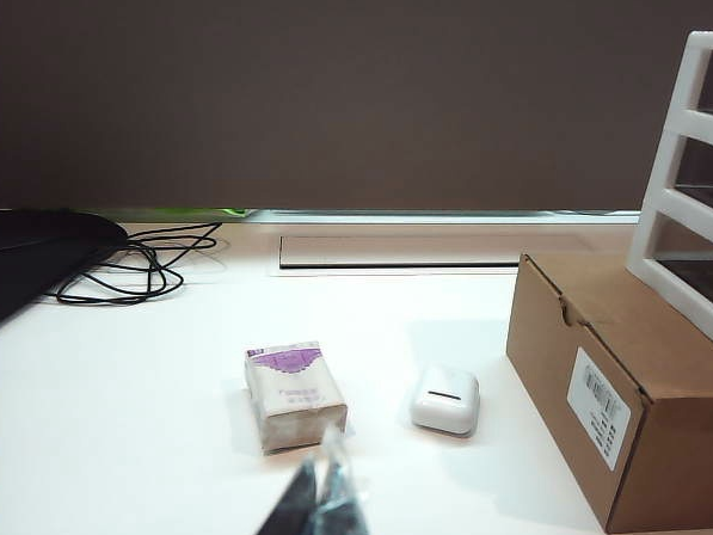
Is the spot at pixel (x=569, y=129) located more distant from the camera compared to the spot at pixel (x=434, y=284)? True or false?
true
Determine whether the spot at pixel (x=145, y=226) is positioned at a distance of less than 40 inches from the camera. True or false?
true
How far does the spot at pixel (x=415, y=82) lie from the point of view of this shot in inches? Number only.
24
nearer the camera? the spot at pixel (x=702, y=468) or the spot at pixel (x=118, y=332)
spot at pixel (x=702, y=468)
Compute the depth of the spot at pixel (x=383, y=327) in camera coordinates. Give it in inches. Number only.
18
